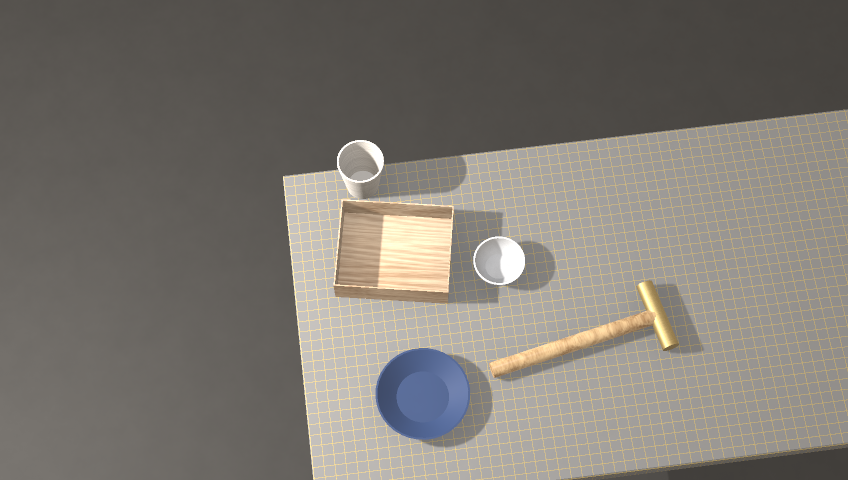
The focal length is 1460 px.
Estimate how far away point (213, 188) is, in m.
3.038
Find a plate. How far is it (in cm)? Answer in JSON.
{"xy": [422, 393], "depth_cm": 223.2}
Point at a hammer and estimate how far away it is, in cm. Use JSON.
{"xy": [597, 335], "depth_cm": 224.3}
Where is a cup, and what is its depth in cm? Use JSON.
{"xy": [361, 168], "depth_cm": 236.7}
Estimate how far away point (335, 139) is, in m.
3.079
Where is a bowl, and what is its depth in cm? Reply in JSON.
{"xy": [499, 260], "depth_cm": 231.3}
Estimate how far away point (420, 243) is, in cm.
232.6
